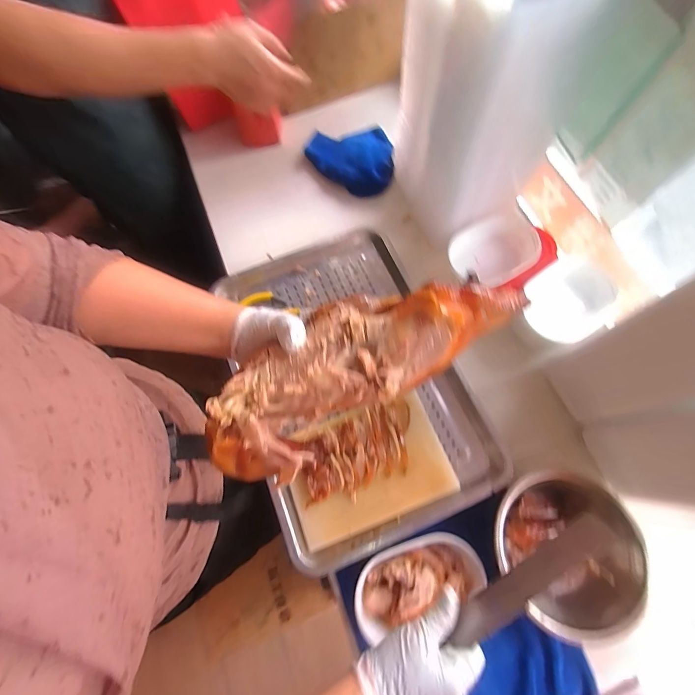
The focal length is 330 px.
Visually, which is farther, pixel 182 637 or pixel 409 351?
pixel 182 637

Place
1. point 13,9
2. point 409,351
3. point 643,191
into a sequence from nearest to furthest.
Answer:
point 409,351 → point 13,9 → point 643,191

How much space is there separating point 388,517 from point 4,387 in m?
0.434

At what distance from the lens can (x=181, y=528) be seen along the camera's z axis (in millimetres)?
326

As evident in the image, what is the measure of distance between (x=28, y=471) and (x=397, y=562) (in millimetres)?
430

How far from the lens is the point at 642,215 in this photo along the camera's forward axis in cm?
47.8

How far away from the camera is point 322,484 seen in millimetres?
460

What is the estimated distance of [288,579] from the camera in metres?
1.143

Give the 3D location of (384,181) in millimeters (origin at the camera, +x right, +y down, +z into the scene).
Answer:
(76, -343, 682)

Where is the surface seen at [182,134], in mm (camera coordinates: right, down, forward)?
(-380, -489, 756)

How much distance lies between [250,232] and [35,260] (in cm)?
49.5

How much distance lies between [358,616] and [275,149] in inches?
35.15

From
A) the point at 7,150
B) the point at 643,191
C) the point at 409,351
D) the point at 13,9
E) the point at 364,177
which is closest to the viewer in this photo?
the point at 409,351

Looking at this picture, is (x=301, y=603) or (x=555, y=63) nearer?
(x=555, y=63)

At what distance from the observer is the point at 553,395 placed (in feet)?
1.869

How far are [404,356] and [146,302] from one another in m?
0.257

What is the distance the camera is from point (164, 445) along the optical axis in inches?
12.51

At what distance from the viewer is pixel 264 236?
0.731 m

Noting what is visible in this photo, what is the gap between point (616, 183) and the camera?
497 millimetres

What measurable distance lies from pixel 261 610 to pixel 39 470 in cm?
122.8

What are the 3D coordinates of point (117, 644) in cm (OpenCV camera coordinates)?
(-12.3, 15.9, 17.6)

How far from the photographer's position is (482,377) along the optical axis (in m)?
0.550

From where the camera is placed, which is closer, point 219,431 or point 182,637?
point 219,431
